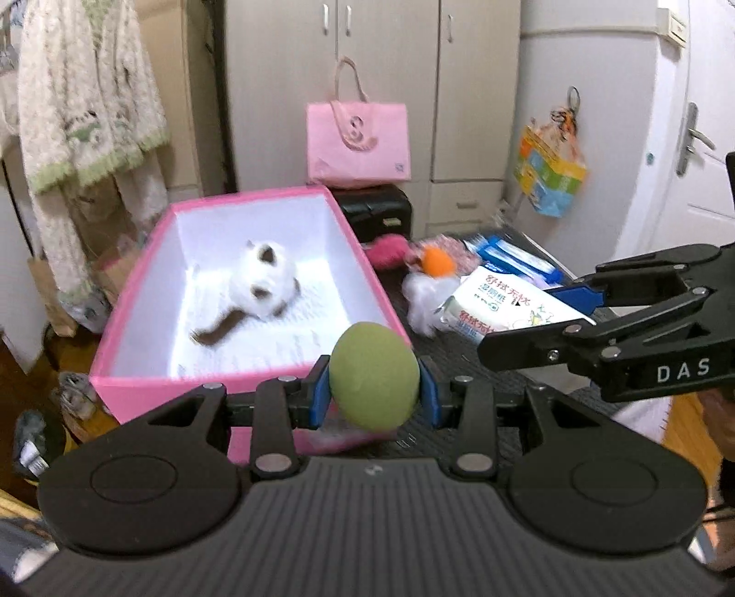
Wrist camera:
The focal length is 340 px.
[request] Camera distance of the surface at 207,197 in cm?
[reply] 119.0 cm
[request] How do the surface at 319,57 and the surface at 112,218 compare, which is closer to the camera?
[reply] The surface at 319,57
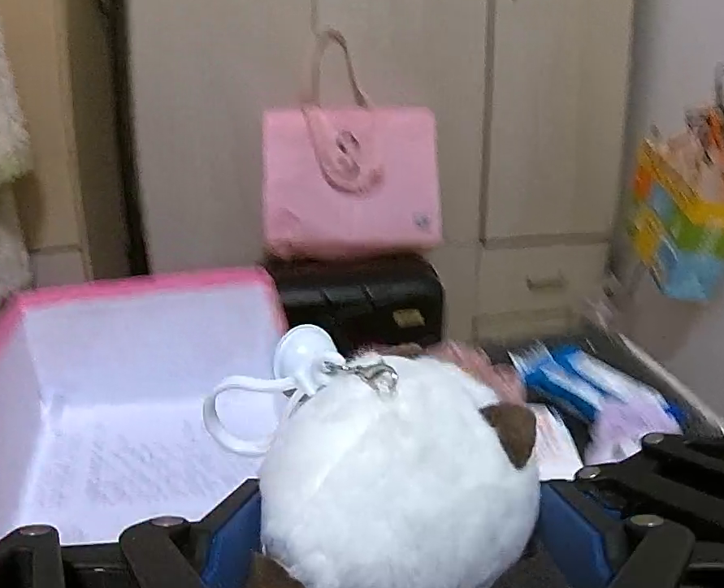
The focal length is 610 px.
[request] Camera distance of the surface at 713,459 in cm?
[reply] 15.8 cm
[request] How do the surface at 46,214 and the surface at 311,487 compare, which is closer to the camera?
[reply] The surface at 311,487
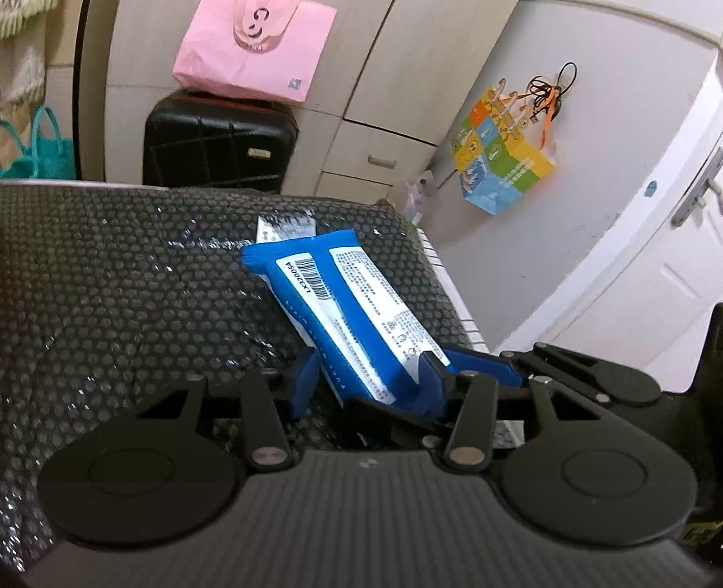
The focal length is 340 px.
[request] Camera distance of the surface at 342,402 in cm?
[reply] 14.8 cm
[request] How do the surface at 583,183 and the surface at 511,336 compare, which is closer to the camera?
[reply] The surface at 583,183
